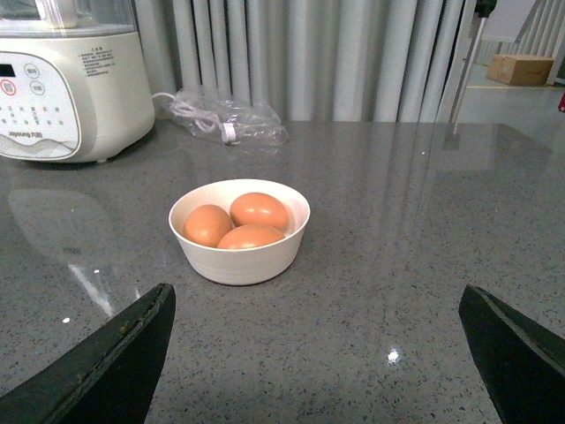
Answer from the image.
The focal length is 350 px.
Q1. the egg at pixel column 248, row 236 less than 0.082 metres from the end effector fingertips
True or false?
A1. False

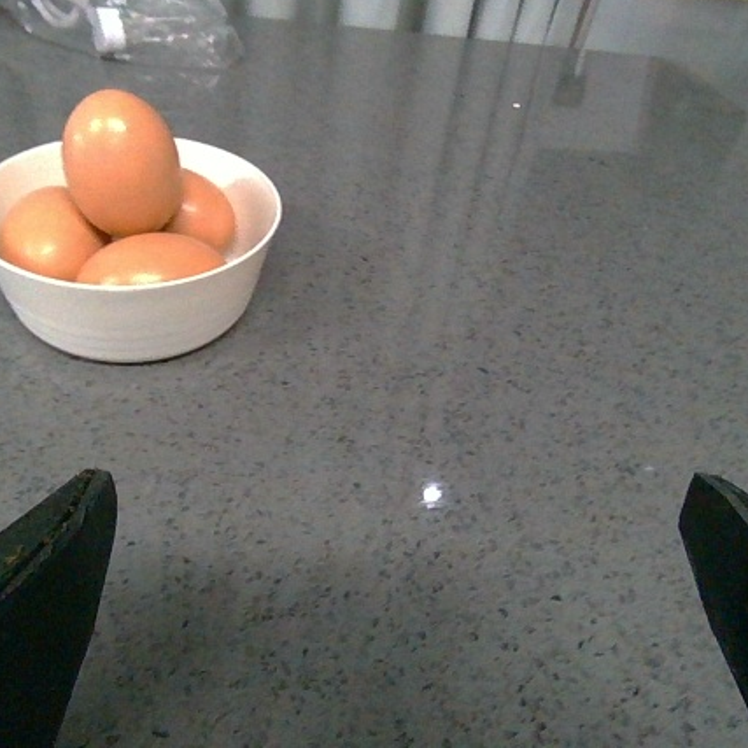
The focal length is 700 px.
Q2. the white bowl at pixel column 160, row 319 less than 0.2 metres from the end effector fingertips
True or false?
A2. True

